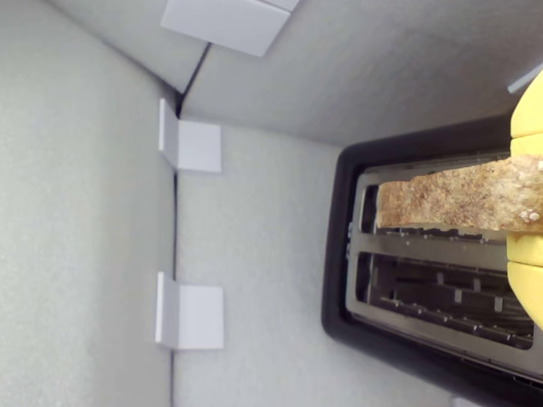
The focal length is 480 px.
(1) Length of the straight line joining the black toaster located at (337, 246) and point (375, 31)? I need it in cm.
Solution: Estimated: 23.1 centimetres.
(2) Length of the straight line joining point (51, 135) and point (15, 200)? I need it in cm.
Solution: Estimated: 7.3 centimetres.
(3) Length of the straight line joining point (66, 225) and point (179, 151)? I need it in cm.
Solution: Estimated: 21.6 centimetres.
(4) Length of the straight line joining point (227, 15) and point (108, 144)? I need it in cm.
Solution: Estimated: 17.3 centimetres.
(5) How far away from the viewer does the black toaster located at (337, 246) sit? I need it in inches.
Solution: About 21.2 inches.
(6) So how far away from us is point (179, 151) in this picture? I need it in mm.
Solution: That's 599 millimetres.
